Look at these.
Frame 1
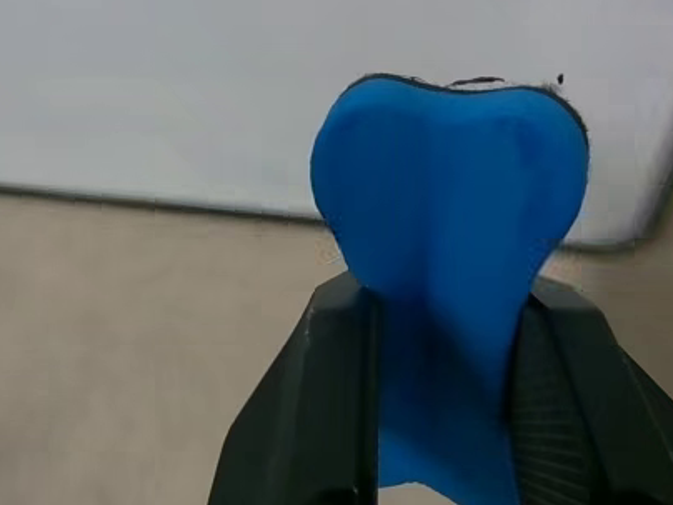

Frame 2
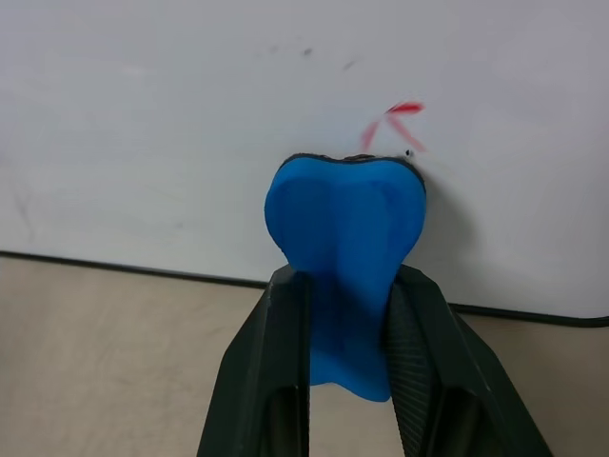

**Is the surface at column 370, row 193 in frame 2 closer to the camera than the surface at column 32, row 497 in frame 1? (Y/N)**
Y

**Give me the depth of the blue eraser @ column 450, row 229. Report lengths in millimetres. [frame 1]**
78

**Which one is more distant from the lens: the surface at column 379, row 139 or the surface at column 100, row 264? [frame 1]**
surface at column 100, row 264

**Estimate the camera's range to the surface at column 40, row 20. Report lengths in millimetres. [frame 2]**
83

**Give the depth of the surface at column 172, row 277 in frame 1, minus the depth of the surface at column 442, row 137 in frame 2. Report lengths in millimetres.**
102

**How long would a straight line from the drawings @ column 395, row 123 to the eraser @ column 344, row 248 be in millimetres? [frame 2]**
29

